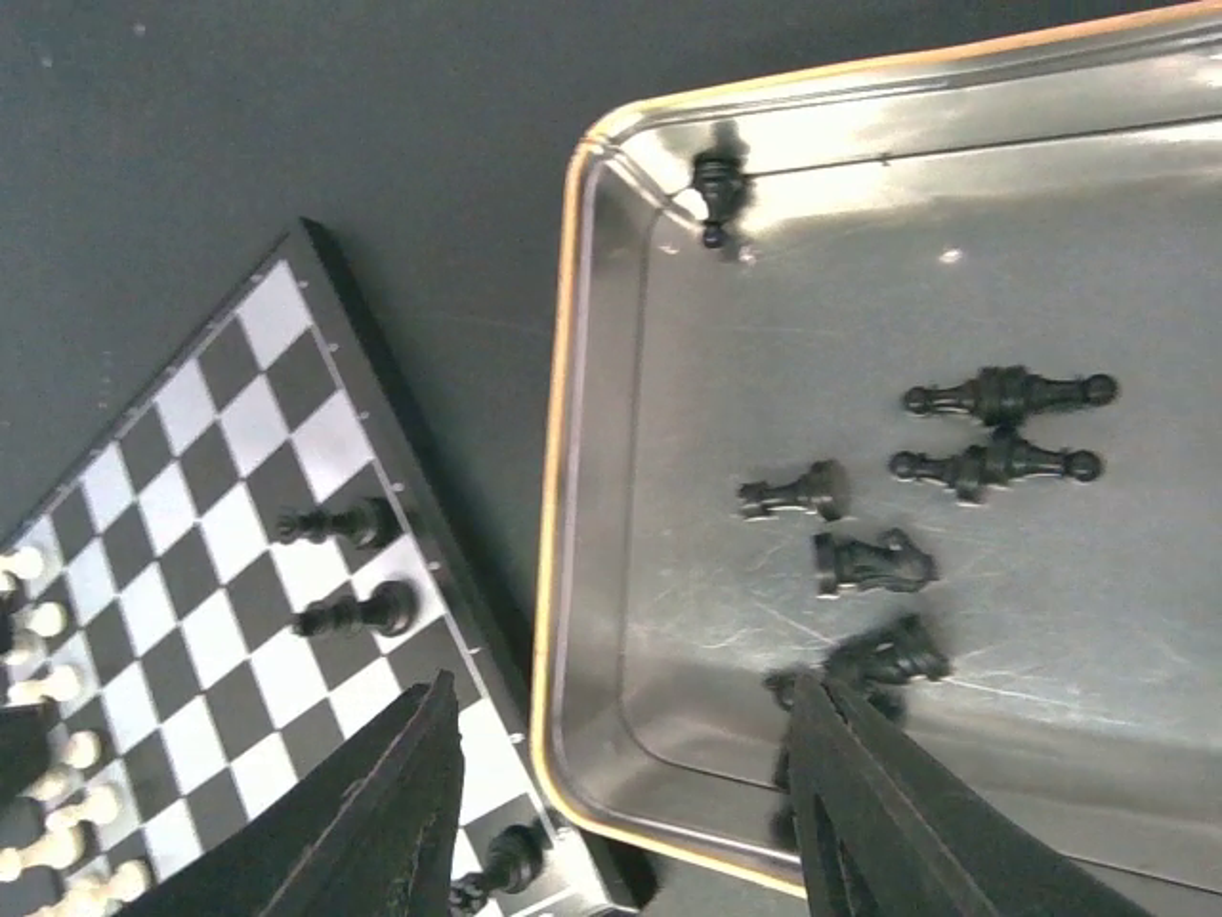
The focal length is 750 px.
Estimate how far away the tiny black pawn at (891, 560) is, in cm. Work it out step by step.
Real size ≈ 3.0 cm
Edges: (817, 566), (933, 558)
Size in the image = √((933 - 817)² + (566 - 558)²) = 116 px
Depth = focal length · real size / size in the image = 750 · 3.0 / 116 = 19.4 cm
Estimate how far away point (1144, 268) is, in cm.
18.1
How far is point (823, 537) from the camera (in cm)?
20.2
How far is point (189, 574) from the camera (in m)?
0.313
